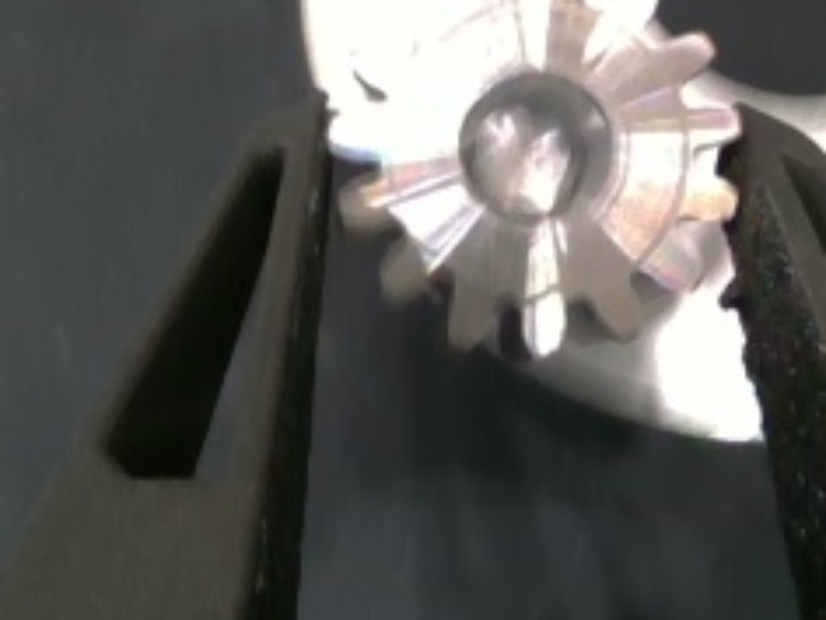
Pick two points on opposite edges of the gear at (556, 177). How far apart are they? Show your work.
Real size: about 3.4 cm
Edge pixels: (429, 42), (659, 286)
Size in pixels = sqrt((659 - 429)^2 + (286 - 42)^2) = 335 px
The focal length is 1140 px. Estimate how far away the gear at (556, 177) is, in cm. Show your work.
Distance from the camera = focal length * real size / size in pixels = 1140 * 3.4 / 335 = 11.6 cm
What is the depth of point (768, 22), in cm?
16.8
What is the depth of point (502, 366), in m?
0.168
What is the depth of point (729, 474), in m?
0.169
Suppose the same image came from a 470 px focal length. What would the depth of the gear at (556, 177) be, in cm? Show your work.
Distance from the camera = focal length * real size / size in pixels = 470 * 3.4 / 335 = 4.8 cm
